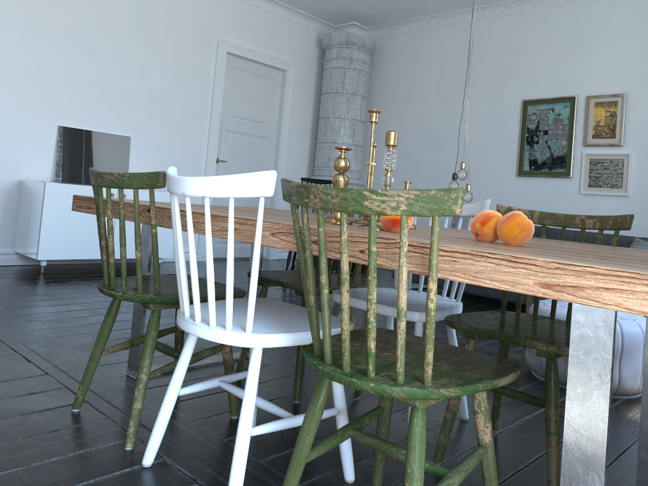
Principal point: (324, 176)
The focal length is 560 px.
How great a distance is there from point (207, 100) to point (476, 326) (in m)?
4.93

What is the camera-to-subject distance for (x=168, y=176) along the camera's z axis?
4.87 feet

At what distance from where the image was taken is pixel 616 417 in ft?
7.51

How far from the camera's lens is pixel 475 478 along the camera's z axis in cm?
166

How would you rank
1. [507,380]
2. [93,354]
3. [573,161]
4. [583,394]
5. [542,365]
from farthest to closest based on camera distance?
[573,161], [542,365], [93,354], [507,380], [583,394]

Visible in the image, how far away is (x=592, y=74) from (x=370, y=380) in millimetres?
5254

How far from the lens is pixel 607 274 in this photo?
33.5 inches

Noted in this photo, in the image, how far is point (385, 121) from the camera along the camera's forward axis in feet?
23.5

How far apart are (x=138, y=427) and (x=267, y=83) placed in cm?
538

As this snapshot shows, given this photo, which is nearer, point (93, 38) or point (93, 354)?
point (93, 354)

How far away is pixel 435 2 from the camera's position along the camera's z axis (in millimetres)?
6257

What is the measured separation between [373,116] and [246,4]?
4933 millimetres

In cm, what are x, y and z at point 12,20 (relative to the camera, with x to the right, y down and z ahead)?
(-261, -131, 468)

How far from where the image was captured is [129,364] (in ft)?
7.49

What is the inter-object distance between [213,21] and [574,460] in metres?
5.79

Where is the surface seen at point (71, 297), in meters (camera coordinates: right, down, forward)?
(-1.66, 0.80, 3.67)

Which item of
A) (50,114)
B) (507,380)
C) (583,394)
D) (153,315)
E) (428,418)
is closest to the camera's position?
(583,394)

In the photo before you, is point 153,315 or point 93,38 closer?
point 153,315

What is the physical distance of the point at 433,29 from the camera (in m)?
6.78

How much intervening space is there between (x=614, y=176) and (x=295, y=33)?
401cm

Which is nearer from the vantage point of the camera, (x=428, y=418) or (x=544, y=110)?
(x=428, y=418)

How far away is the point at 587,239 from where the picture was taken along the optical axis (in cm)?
498

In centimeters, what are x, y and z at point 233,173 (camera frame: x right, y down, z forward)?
(-105, -4, 649)
